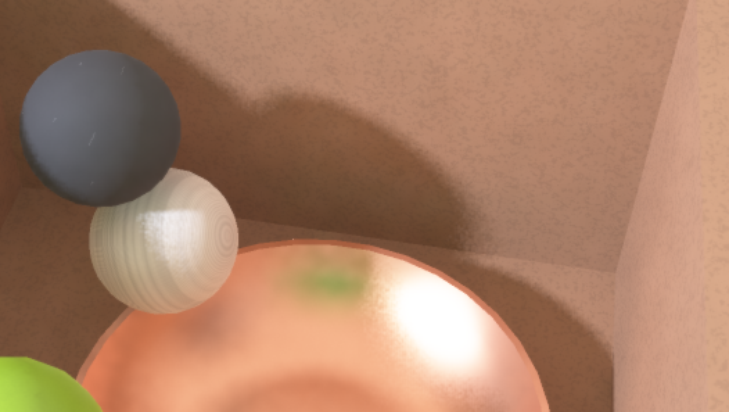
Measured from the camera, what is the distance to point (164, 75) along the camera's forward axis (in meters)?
0.53

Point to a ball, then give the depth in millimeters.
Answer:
[165,244], 469 millimeters

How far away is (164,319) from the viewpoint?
517 millimetres

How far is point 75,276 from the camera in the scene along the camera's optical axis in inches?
22.10

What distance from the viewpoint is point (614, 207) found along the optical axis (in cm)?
54.2

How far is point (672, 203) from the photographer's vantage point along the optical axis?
0.43 metres

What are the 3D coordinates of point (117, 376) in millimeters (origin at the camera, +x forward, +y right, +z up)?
(499, -96, -66)

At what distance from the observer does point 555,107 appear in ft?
1.66

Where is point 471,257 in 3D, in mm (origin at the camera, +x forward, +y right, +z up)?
(576, 49, -23)

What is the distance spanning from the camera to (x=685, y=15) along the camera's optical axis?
46.2 cm

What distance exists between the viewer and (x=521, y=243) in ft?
1.86

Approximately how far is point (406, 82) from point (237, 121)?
0.259ft
